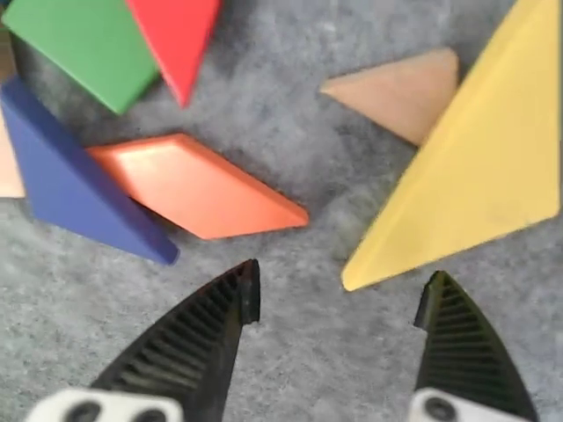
Question: Please report the distance between the lens and the spot at pixel (419, 165). No need to be exact.
Answer: 116 mm

Question: i need the depth for the spot at pixel (239, 281)
No need to be exact.
Answer: 113 mm

Question: Camera-wise, the spot at pixel (120, 372) or the spot at pixel (274, 229), which is closer?
Answer: the spot at pixel (120, 372)

Question: If you measured straight from the spot at pixel (504, 309) to the spot at pixel (120, 372) with a ruler, what would you get? No need to be exact.
Answer: 137 mm

Question: Measure how far the spot at pixel (274, 229) and the spot at pixel (387, 61) are from each other. No need to be exact.
Answer: 60 mm

Question: Next, the distance between the spot at pixel (239, 281) and the spot at pixel (419, 165). No need to be exact.
Answer: 61 mm

Question: Of the spot at pixel (504, 309) and the spot at pixel (387, 61), which sits deeper in the scene?
Answer: the spot at pixel (504, 309)

Question: What depth does the camera see the spot at pixel (29, 249) at? No need to be exact.
Answer: 148 mm

